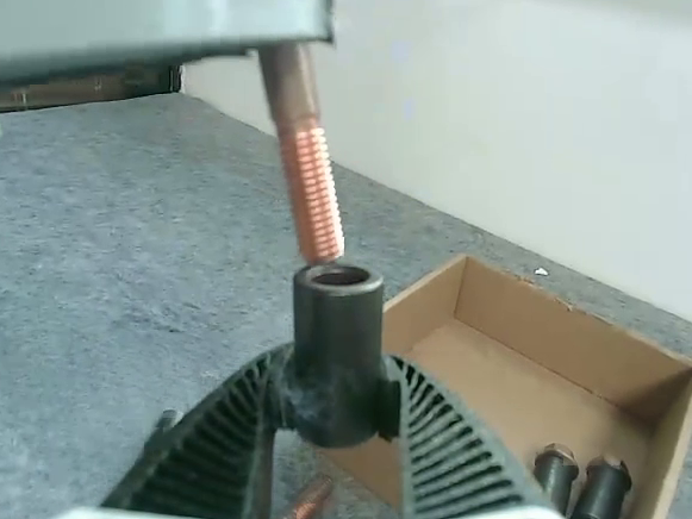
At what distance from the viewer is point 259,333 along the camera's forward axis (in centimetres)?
33.6

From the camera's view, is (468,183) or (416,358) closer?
(416,358)

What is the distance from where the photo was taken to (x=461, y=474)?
0.277 feet

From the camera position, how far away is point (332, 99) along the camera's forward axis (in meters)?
0.583

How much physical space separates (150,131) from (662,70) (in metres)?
0.504

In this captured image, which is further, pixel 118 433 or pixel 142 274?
pixel 142 274

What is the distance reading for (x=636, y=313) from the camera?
0.416 m

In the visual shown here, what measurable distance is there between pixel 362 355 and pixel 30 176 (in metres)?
0.471

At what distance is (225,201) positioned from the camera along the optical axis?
48.9 centimetres

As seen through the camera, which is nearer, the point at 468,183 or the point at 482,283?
the point at 482,283

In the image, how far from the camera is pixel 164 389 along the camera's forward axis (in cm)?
28.7

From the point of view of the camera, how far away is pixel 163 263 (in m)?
0.388

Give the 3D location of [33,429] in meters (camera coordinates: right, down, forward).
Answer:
(-0.144, 0.079, 0.256)

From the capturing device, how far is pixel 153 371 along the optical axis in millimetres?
297

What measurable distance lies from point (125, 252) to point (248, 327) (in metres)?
0.120

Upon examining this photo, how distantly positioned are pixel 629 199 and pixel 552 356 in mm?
167

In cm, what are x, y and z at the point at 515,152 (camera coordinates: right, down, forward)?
(14.9, -9.4, 46.8)

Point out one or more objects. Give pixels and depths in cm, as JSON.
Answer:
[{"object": "black sleeve", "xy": [334, 341], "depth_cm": 10.2}, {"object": "loose copper bolt", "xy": [303, 508], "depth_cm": 23.2}]
